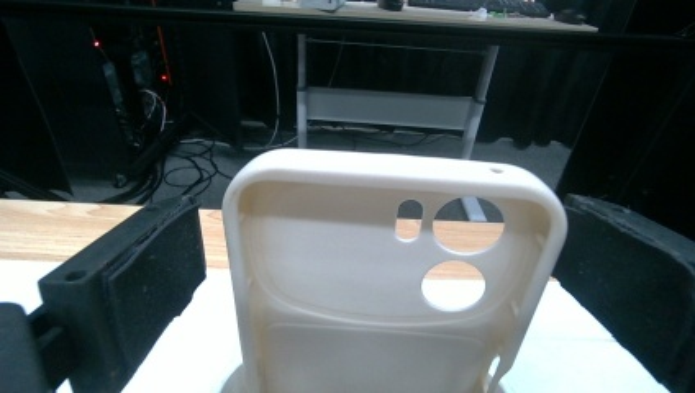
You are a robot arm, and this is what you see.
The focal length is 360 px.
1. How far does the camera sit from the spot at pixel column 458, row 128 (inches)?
Somewhere near 64.7 inches.
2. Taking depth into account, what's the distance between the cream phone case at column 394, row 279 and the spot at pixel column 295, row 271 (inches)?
My estimate is 1.2 inches.
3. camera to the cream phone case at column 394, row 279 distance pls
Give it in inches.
The cream phone case at column 394, row 279 sits about 4.0 inches away.
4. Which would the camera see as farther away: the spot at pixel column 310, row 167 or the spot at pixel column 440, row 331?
The spot at pixel column 440, row 331 lies farther out.
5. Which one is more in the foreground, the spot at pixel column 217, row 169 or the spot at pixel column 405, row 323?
The spot at pixel column 405, row 323 sits closer.
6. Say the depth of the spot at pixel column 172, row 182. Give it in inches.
About 63.1 inches from the camera.
